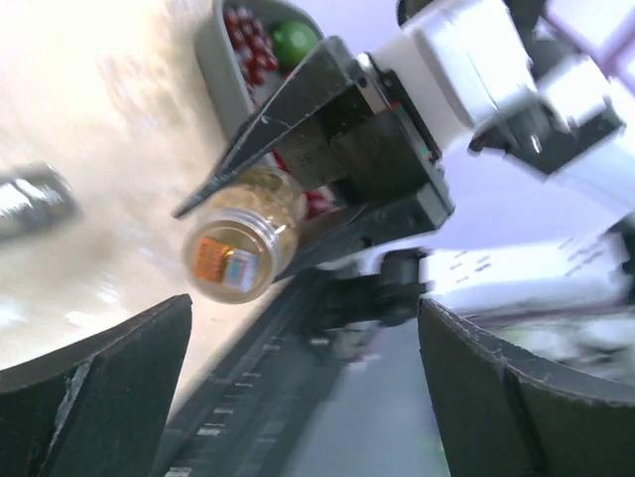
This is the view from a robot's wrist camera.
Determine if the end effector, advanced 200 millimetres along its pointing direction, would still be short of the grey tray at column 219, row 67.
yes
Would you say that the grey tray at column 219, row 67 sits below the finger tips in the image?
no
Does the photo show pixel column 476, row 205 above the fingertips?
yes
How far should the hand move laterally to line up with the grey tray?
left: 102 millimetres
